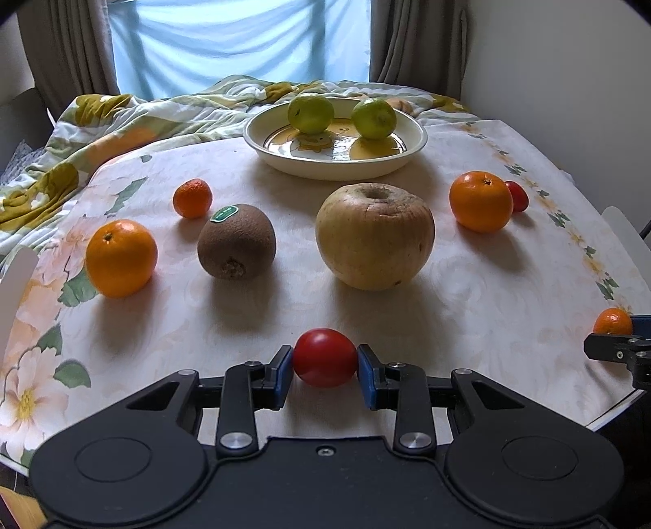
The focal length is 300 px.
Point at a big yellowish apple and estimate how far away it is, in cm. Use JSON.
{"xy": [376, 235], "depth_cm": 15.3}
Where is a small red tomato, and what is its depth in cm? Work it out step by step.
Position in the image: (324, 357)
Edge pixels: (325, 328), (325, 387)
Size in the image = 387 - 328 = 59 px
Physical size: about 2.8 cm
Depth = focal length * physical size / size in the image = 300 * 2.8 / 59 = 14.2 cm
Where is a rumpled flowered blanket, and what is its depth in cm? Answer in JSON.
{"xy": [122, 122], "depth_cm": 69.2}
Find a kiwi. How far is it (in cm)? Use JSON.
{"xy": [237, 241], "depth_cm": 17.4}
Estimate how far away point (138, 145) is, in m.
0.71
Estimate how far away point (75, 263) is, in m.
0.21
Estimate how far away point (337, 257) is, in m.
0.17
